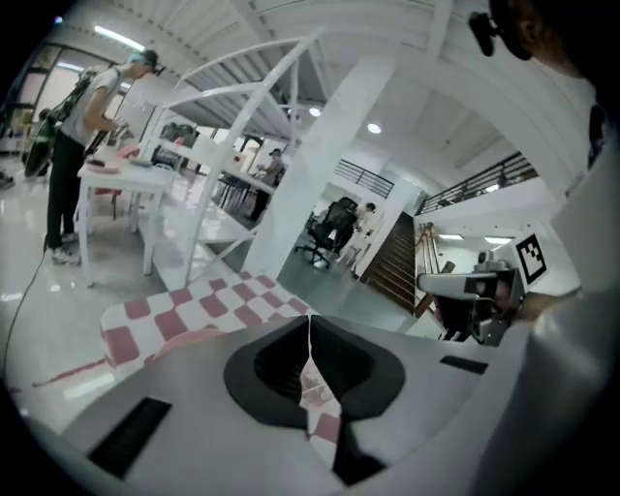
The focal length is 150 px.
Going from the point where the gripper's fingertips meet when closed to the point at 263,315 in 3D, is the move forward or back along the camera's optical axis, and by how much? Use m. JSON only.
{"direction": "forward", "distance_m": 0.343}

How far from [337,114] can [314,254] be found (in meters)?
1.923

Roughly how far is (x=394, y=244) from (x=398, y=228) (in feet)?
5.548

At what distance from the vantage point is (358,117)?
33.32 inches

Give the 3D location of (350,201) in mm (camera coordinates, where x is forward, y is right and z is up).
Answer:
(2083, 640, 667)

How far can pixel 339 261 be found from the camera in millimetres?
3297

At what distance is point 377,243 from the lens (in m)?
2.606

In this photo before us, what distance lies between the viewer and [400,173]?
208.63 inches

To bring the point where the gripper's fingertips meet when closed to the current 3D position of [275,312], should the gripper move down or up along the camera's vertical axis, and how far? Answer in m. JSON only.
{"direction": "down", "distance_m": 0.189}

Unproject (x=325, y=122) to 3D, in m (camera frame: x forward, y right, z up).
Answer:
(0.796, 0.117, 0.817)

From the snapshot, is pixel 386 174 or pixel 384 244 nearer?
pixel 384 244

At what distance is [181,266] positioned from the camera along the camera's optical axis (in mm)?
983

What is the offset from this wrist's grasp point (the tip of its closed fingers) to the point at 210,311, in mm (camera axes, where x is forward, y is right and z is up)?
(244, -285, -137)

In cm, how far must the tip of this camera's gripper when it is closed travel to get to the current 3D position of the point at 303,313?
50.5

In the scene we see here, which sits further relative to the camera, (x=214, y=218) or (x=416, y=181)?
(x=416, y=181)

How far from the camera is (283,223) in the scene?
94.1 centimetres

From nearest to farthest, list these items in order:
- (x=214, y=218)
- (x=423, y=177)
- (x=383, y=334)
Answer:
(x=383, y=334)
(x=214, y=218)
(x=423, y=177)

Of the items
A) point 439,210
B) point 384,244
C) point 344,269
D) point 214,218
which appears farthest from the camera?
point 439,210

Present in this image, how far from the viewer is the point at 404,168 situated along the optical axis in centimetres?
518.5

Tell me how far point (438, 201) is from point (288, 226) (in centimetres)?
586.7

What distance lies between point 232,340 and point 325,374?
0.064 meters

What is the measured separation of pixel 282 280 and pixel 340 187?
5459mm

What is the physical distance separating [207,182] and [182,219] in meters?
0.435

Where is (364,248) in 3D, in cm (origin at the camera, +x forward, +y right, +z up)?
(302.9, 124.0, -6.5)

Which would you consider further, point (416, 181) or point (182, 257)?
point (416, 181)

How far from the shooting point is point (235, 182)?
3401 mm

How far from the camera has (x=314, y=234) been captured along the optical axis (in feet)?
7.429
